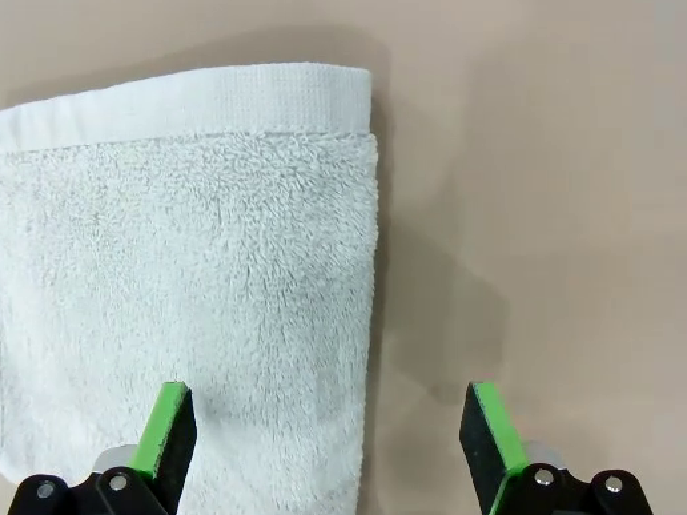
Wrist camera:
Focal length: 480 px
1. Between the spot at pixel (297, 145) and the cream-white towel seen at (181, 282), what's the distance?
57 millimeters
2. Distance from the spot at pixel (655, 123) to the spot at pixel (113, 192)?
173 millimeters
3. At what distance from the camera does the spot at pixel (428, 314) appear?
151 millimeters
